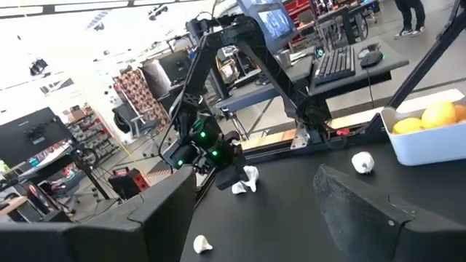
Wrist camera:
Input: Turn this picture through a full turn: is the yellow fruit at pixel (408, 126) then on the right or left of it?
Output: right
Input: To spot the yellow fruit at pixel (408, 126) near the beginning of an edge-to-edge sweep of the photo, should the sweep begin at the right or left edge?
Output: right
Input: To set a cup down as far from the white garlic bulb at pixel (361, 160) as possible, which side of the image should it go on, right or left?
Output: left
